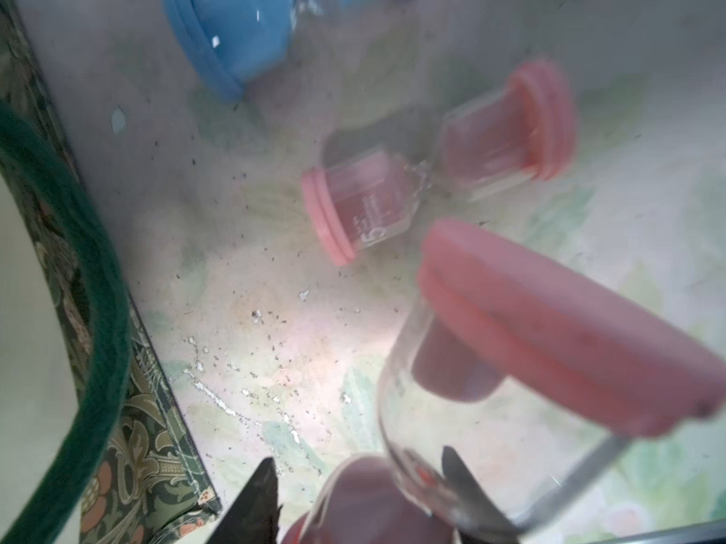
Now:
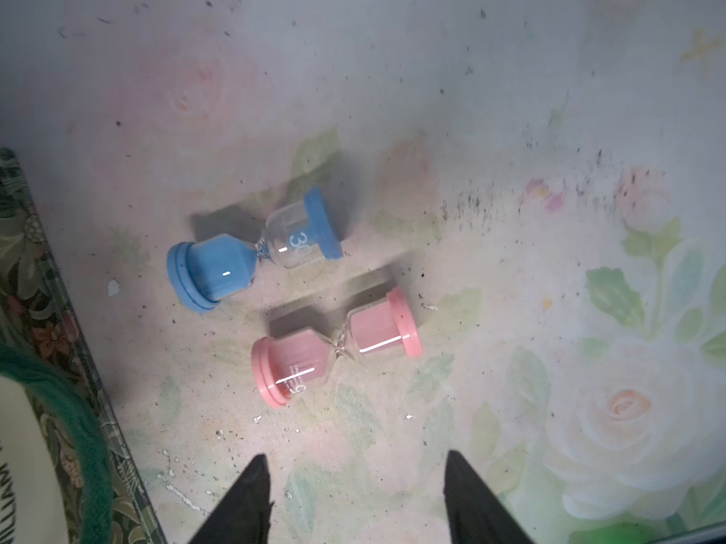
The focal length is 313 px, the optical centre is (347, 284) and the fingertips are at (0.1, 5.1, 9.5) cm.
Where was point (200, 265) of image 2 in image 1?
[213, 11]
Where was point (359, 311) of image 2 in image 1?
[459, 113]
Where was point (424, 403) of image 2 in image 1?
[542, 268]
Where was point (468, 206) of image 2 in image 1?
out of view
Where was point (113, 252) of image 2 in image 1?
[115, 70]
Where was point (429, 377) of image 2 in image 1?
[551, 226]
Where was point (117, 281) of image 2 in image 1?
[123, 111]
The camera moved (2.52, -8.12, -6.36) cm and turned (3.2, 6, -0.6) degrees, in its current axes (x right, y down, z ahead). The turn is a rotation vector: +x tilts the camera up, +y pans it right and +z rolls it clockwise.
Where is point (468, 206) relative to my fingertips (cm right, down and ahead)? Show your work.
In image 1: out of view, so can't triangulate
Estimated depth ~ 21.7 cm
Right of the camera ~ 8.4 cm
Down from the camera ~ -5.0 cm
From the fingertips = (right, down, depth) - fingertips = (8.4, -5.0, 21.7) - (0.1, 5.1, 9.5) = (8.3, -10.1, 12.2) cm
Is that point where the fingertips would close? no
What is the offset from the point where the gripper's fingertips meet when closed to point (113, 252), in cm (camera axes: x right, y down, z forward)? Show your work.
In image 1: (115, 70)
Lens distortion: small
With the camera's turn undone = (115, 70) rotated by (-3.2, -6, 0.6) degrees = (73, 75)
Shift in y = 75 - 252 = -177 px
Pixels from centre = 75 - 284 = -209 px
Depth = (focal length * move down - pixels from centre * move ahead) / shift = (313 * (-8.12) - (-209) * (-6.36)) / (-177) = (-2541.56 - 1329.24) / (-177) = -3870.8 / (-177) = 21.9 cm
Right of the camera = (x - centre x) * depth / focal length = (113 - 347) * 21.9 / 313 = -16.4 cm
Down from the camera = (y - centre y) * depth / focal length = (252 - 284) * 21.9 / 313 = -2.2 cm
From the fingertips = (right, down, depth) - fingertips = (-16.4, -2.2, 21.9) - (0.1, 5.1, 9.5) = (-16.5, -7.3, 12.4) cm
Is that point where the fingertips would close? no
